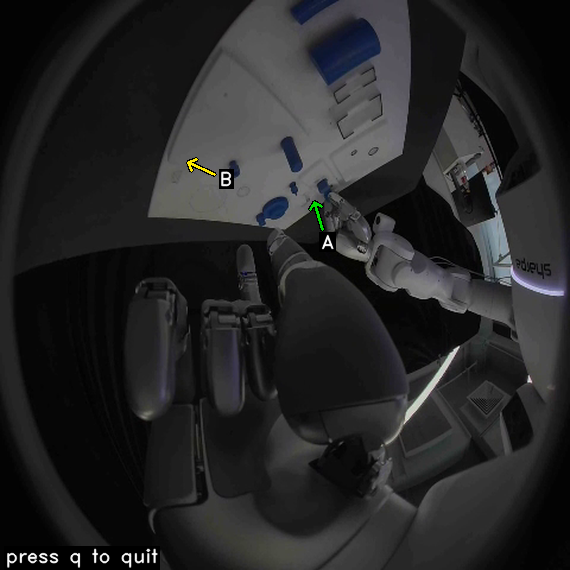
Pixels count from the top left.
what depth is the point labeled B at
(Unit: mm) Approx. 142 millimeters.
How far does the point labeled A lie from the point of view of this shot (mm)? Approx. 406 millimeters.
